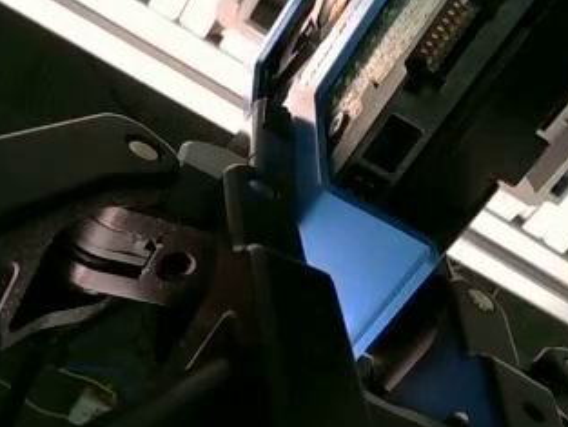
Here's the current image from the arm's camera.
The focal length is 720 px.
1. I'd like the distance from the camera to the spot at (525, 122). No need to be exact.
approximately 116 millimetres
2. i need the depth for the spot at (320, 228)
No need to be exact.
approximately 123 millimetres
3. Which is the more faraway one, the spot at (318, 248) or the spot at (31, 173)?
the spot at (318, 248)
